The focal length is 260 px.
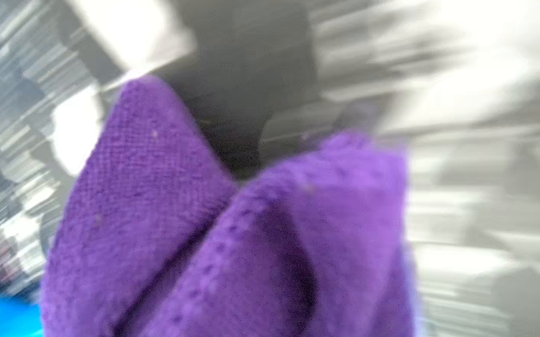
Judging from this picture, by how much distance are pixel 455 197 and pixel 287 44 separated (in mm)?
63

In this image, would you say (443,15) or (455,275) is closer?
(443,15)

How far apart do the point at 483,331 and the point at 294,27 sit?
0.362 feet

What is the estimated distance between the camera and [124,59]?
79 millimetres

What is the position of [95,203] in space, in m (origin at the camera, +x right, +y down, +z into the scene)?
(-0.046, 0.009, 0.061)

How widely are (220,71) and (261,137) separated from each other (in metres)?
0.023

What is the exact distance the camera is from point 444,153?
0.082 metres

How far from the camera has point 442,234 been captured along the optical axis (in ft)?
0.293

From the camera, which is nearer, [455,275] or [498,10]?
[498,10]

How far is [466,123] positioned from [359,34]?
0.036m

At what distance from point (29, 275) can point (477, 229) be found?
194mm

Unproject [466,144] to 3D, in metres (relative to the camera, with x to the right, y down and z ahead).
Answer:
(0.051, -0.006, 0.081)

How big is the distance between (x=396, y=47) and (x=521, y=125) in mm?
36

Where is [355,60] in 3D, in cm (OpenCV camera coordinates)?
(2.2, -2.7, 7.6)

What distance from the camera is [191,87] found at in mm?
81

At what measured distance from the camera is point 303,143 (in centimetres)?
8.4

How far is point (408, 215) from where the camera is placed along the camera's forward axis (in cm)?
8.8

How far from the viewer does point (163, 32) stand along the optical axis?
3.00 inches

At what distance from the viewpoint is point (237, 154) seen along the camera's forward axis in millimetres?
86

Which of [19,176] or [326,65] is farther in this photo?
[19,176]

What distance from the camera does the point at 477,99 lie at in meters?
0.077
